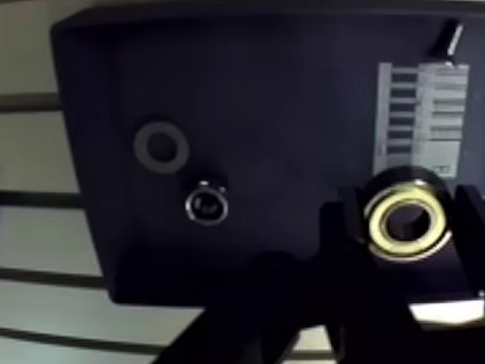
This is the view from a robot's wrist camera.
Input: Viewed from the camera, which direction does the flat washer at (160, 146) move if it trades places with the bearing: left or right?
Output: right
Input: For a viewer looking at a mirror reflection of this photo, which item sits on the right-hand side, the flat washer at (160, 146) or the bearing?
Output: the flat washer
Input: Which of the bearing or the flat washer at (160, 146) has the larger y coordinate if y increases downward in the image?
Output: the bearing
